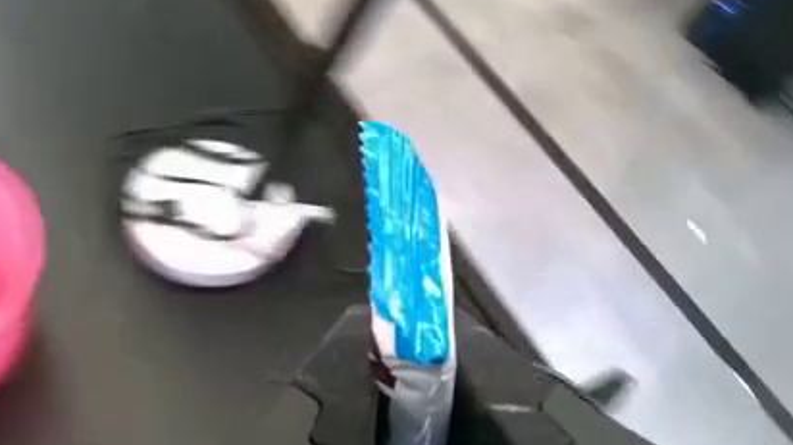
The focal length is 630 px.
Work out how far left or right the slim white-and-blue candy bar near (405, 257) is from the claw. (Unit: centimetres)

left 0.3 cm

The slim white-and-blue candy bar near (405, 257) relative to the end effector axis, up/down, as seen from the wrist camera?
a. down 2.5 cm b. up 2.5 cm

b.

